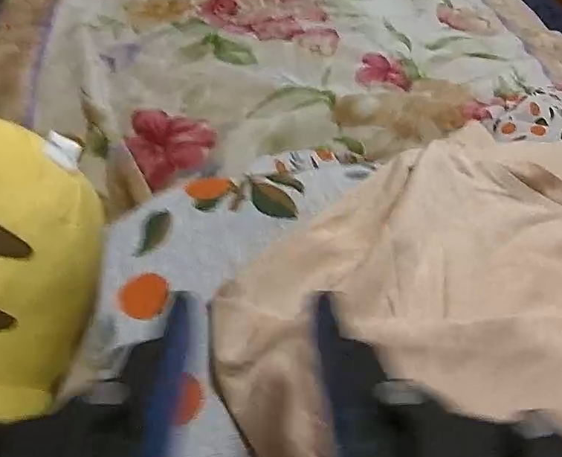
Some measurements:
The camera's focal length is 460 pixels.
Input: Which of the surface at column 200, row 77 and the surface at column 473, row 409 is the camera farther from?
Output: the surface at column 200, row 77
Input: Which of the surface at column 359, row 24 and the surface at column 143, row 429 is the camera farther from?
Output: the surface at column 359, row 24
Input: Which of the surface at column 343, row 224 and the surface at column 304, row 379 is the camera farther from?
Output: the surface at column 343, row 224
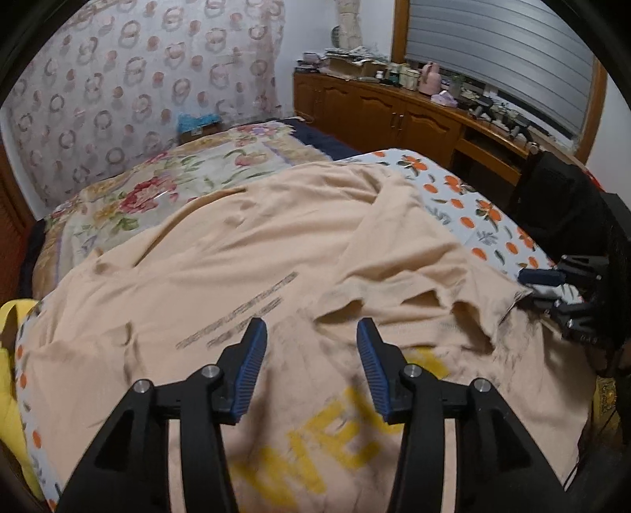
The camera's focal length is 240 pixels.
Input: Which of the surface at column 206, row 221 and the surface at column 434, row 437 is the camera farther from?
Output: the surface at column 206, row 221
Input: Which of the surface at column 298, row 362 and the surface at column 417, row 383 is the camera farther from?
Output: the surface at column 298, row 362
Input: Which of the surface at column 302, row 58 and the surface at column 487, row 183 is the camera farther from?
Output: the surface at column 302, row 58
